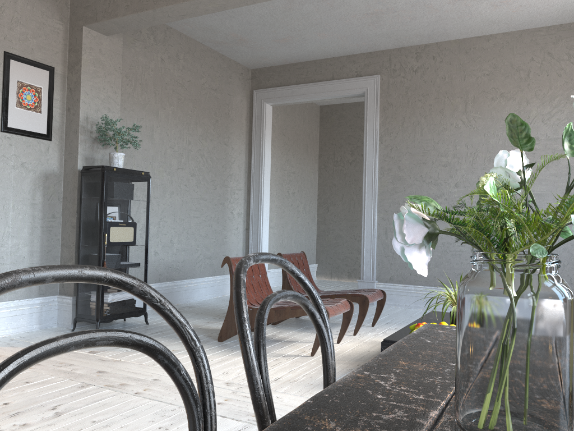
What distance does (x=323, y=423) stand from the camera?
622mm

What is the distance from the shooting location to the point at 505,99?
575cm

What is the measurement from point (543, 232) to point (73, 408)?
268cm

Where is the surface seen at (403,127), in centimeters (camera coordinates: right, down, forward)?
(121, -112, 630)

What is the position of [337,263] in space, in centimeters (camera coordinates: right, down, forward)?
(53, 89, 921)

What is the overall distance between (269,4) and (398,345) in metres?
4.90

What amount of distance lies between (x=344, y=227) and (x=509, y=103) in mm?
4098

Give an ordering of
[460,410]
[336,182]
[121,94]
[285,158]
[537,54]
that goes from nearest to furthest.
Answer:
[460,410] < [121,94] < [537,54] < [285,158] < [336,182]

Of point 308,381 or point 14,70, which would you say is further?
point 14,70

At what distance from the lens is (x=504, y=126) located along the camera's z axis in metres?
5.75

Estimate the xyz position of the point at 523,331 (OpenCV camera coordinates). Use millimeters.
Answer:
(235, 126, 542)

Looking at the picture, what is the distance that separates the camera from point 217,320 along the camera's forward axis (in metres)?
5.08

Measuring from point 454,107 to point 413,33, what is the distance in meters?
1.00

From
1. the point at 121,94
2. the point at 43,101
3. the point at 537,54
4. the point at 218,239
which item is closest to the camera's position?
the point at 43,101

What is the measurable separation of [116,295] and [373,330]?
2.39 m

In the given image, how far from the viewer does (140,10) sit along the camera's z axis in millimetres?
4250

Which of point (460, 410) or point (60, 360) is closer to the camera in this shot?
point (460, 410)

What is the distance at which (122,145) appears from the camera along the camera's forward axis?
476cm

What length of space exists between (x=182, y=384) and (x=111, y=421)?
6.70 ft

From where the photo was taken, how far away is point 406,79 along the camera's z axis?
20.7ft

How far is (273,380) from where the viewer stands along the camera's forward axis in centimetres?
313

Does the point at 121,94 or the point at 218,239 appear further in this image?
the point at 218,239

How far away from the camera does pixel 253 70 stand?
737 cm
